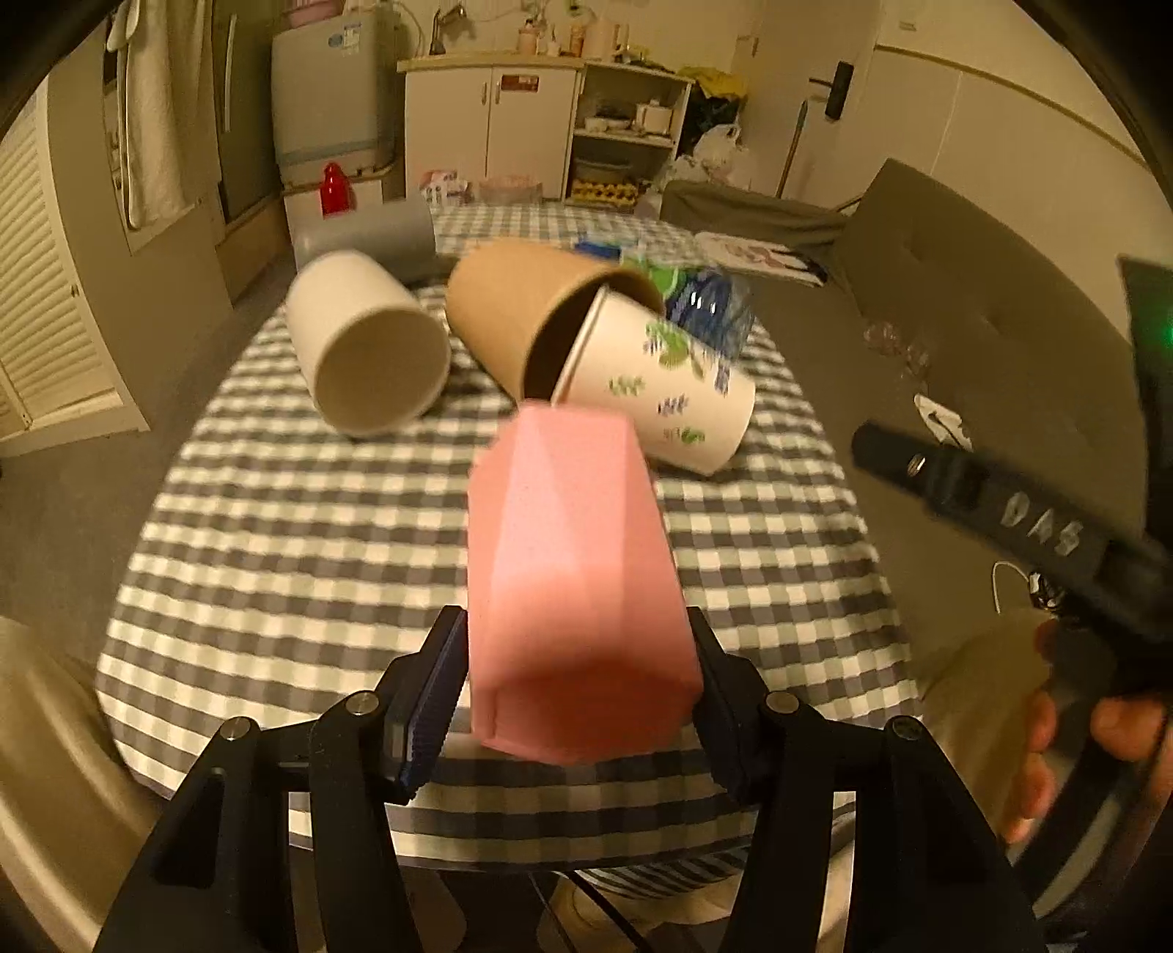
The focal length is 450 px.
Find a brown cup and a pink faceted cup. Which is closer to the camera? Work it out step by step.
Brown cup: at (536, 316), depth ≈ 16.7 cm
Pink faceted cup: at (576, 580), depth ≈ 9.2 cm
Depths: 9.2 < 16.7
Answer: pink faceted cup
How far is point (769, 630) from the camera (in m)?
0.169
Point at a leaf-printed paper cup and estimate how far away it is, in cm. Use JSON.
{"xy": [660, 396], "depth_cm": 17.5}
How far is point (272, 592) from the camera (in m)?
0.153
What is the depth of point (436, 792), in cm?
11.9
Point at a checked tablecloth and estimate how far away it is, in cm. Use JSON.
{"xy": [294, 528], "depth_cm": 17.3}
